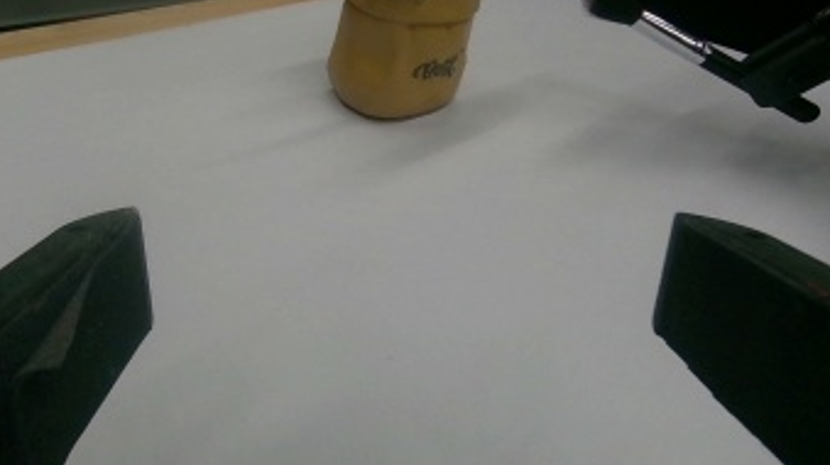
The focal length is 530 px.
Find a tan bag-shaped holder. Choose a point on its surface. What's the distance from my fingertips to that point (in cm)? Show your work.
Where the fingertips would meet: pixel (396, 234), depth ≈ 11.2 cm
Tan bag-shaped holder: pixel (395, 62), depth ≈ 29.0 cm
Forward = object depth - fingertip depth = 29.0 - 11.2 = 17.8 cm
Right of the fingertips ≈ 1.6 cm
Down from the fingertips ≈ -8.4 cm
Distance = √(forward² + right² + down²) = √(17.8² + 1.6² + (-8.4)²) = 19.7 cm
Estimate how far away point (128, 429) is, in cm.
16.0
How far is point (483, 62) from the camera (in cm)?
40.0
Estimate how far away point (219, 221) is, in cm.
23.7
